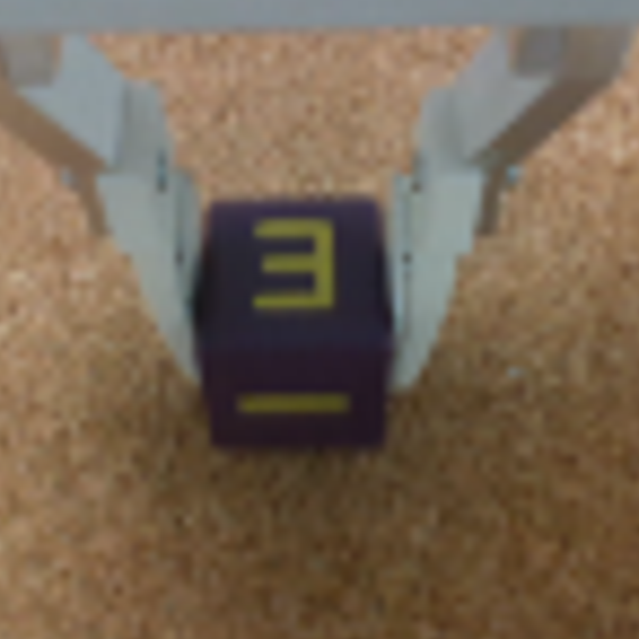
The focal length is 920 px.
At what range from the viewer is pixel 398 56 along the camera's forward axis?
264 millimetres

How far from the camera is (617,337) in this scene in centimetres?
21.0

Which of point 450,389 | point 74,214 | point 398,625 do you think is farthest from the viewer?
point 74,214

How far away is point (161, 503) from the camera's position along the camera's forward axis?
192 millimetres

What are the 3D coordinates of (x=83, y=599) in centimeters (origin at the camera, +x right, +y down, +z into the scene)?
(-4.6, 5.5, 18.1)

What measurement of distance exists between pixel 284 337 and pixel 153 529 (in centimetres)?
5.3

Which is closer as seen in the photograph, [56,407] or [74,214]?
[56,407]

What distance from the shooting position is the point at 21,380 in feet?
0.688

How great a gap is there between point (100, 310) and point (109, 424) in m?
0.031

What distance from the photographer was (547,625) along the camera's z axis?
175mm

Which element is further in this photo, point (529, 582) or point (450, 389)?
point (450, 389)

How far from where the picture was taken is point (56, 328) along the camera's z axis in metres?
0.217

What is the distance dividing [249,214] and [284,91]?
0.290ft

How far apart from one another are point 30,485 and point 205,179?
0.090 metres

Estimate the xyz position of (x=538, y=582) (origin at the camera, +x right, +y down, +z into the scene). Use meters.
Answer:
(0.043, 0.051, 0.179)

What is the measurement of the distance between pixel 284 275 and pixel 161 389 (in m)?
0.051

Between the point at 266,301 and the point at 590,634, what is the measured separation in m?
0.087

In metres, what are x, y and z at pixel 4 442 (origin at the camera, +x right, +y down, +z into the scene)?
(-0.068, 0.027, 0.201)

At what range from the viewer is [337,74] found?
0.855 feet

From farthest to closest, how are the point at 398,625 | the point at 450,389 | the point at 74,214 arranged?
the point at 74,214 → the point at 450,389 → the point at 398,625

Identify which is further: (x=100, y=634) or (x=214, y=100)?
(x=214, y=100)

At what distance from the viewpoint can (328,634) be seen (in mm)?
176

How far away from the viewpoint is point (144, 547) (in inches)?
7.34
